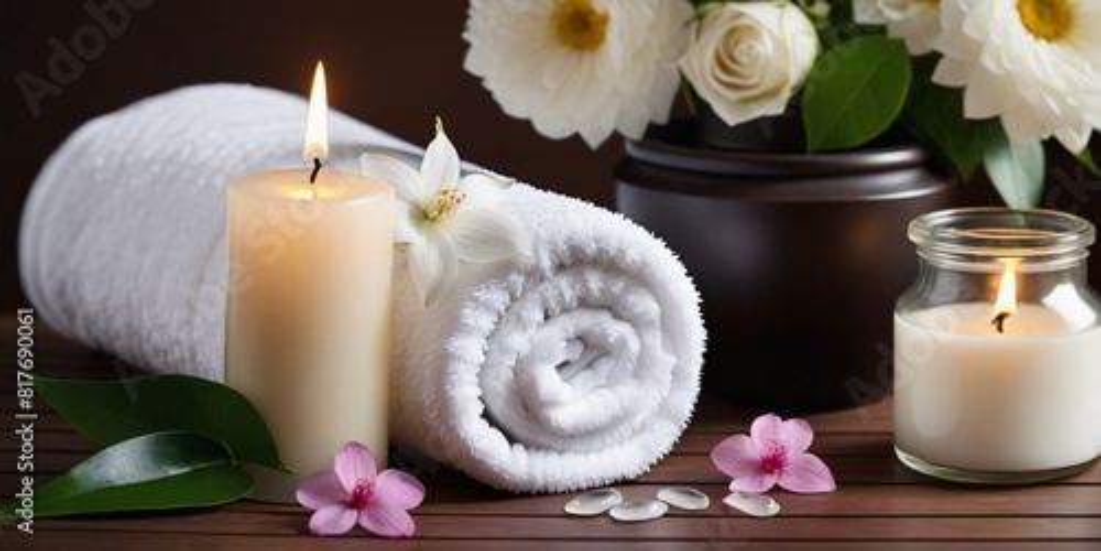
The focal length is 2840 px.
[INFO] the green leaf at pixel [164, 413] longest visible dimension: 0.3 ft
[INFO] the tall lit candle at pixel [309, 307] longest visible dimension: 0.6 ft
[INFO] the candle glass rim longest visible dimension: 0.3 ft
[INFO] object width the white terry towel at pixel [456, 362]: 0.4 ft
[INFO] estimated width of the white lily flower at pixel [445, 214]: 0.2 ft
[INFO] width across the black ceramic pot: 0.5 ft
[INFO] sensor-to-tall lit candle at pixel [309, 307] distance: 3.9 ft
[INFO] the tall lit candle at pixel [309, 307] width across: 0.2 ft
